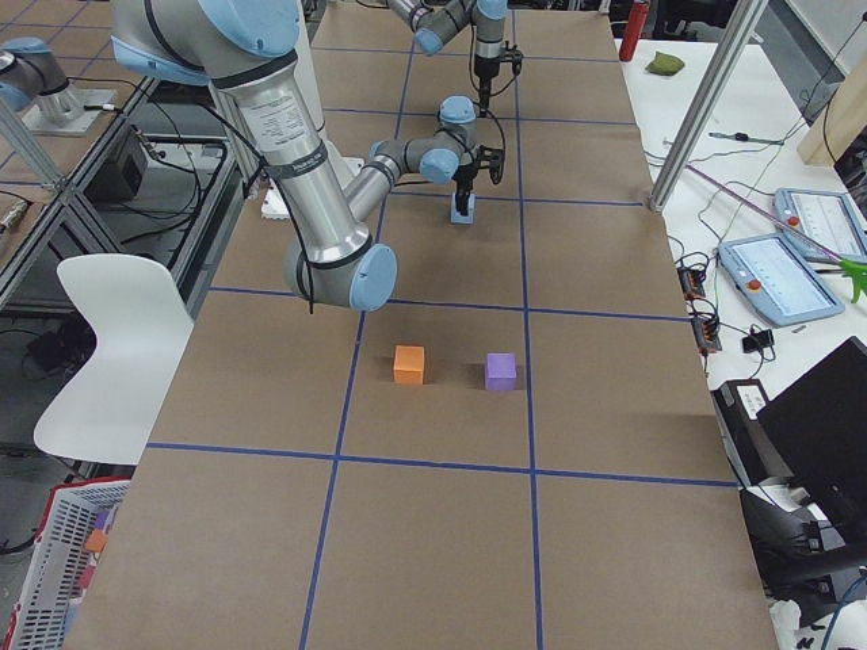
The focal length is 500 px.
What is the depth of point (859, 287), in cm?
133.4
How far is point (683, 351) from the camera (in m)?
1.166
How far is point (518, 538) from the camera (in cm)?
93.3
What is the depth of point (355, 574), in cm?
89.8
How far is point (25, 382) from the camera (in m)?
1.926
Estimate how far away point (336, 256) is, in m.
0.796
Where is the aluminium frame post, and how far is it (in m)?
(741, 31), 1.021 m
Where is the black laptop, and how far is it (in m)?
(818, 424), 0.862 m
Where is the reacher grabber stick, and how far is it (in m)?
(856, 270), 1.331 m
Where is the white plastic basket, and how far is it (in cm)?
(49, 593), 149.0 cm
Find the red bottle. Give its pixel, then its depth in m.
(634, 29), 1.987 m
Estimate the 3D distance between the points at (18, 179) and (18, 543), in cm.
114.5
